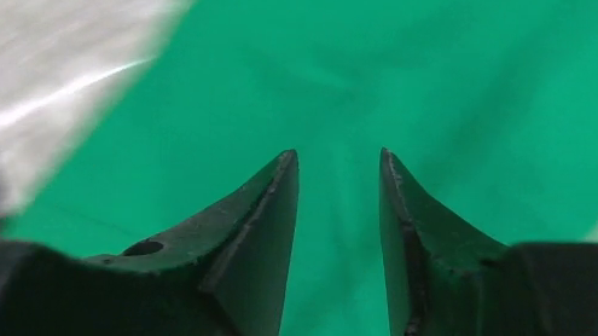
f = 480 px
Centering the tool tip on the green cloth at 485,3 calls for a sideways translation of 70 mm right.
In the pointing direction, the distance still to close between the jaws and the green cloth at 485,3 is 110 mm.
